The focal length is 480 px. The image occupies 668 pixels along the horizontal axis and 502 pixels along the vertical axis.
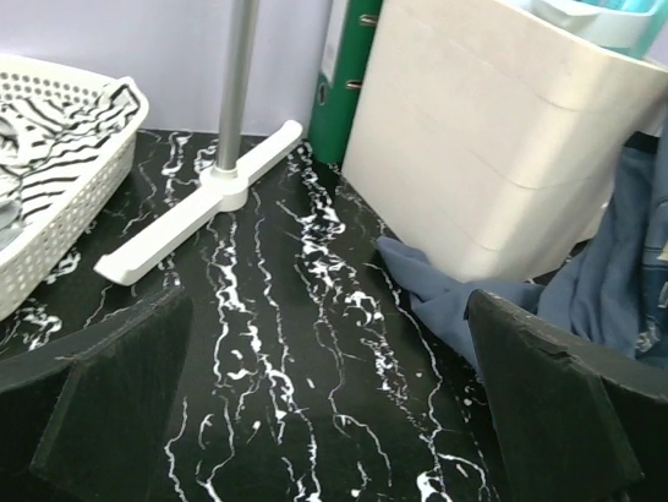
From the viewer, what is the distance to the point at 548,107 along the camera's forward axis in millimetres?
378

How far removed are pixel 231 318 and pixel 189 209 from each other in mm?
138

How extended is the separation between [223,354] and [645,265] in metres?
0.374

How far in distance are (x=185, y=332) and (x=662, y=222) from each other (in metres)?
0.403

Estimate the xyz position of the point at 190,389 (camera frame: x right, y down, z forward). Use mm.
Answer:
(-116, 112, 387)

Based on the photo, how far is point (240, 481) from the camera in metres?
0.343

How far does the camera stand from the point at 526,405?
0.101 meters

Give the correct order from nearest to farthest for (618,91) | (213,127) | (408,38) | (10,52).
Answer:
(618,91), (408,38), (10,52), (213,127)

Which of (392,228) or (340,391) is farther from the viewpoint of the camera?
(392,228)

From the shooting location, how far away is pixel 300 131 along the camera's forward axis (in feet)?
2.234

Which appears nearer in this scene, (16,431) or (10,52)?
(16,431)

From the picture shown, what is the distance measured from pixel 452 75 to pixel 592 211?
0.234 metres

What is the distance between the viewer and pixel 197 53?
1.973 ft

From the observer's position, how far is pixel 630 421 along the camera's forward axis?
0.067 meters

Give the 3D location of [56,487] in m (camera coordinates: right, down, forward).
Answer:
(-0.044, 0.038, 0.077)

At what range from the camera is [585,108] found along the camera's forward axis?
1.235 ft

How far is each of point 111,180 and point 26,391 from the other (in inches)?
19.15

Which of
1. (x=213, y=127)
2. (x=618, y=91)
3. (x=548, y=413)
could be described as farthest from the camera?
(x=213, y=127)

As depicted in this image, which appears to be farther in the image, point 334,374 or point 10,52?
point 10,52

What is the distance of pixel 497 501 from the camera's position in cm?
10.8

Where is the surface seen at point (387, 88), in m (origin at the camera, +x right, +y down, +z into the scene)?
(0.061, -0.186, 0.541)

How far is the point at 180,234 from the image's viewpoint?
489 mm

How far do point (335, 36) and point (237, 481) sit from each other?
49.5 centimetres
